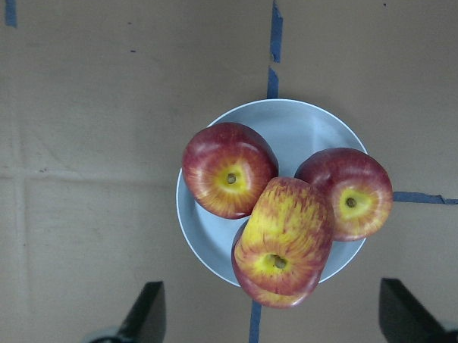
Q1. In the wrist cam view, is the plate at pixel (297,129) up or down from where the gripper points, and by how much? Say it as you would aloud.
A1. Up: seventy-one millimetres.

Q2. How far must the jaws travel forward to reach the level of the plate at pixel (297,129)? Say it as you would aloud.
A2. One hundred sixty-seven millimetres.

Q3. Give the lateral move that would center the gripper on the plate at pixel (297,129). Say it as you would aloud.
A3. Right: thirty-five millimetres.

